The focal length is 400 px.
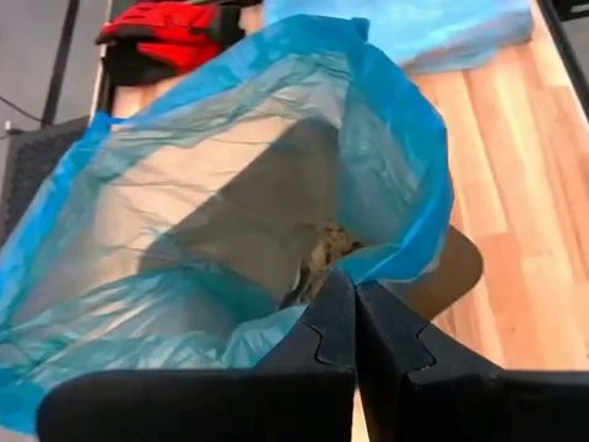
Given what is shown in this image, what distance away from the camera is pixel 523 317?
444mm

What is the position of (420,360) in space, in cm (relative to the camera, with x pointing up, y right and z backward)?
(-2.2, 1.9, -6.0)

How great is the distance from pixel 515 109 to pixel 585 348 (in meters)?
0.325

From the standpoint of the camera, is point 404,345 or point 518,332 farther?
point 518,332

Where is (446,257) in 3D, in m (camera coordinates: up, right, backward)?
(-0.024, 0.102, -0.260)

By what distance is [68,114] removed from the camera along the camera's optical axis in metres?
1.851

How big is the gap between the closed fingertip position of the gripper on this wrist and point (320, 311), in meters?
0.031

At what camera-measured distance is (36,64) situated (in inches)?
80.02

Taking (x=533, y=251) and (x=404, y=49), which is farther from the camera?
(x=404, y=49)

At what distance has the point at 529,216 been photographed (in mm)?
486

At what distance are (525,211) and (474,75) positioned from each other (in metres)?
0.227

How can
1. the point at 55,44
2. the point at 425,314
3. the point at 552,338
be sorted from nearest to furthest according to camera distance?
the point at 425,314 → the point at 552,338 → the point at 55,44

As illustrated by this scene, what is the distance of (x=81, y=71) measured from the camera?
1.942m

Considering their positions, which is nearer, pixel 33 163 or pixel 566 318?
pixel 566 318

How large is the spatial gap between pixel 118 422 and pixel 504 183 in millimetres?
562

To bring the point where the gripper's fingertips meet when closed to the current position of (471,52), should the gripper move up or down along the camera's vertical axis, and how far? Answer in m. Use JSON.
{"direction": "up", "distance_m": 0.275}

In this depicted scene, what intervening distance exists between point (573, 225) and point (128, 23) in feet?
2.411

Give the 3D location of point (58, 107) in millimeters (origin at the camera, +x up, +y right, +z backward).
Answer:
(522, -1083, -1885)

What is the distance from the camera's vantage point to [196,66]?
2.279 ft

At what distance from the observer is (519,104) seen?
0.546 meters

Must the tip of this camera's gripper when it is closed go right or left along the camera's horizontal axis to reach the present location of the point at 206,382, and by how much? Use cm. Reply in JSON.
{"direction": "left", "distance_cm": 2.4}

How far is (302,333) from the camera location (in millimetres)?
70

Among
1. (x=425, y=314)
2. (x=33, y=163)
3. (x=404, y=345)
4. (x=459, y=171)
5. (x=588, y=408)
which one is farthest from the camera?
(x=33, y=163)

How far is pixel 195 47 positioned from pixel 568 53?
0.586 metres

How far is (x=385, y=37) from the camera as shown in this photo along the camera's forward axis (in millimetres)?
627

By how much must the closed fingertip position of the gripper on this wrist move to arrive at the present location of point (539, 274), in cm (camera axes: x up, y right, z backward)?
(-4.4, 27.8, -34.9)

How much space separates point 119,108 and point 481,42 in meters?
0.603
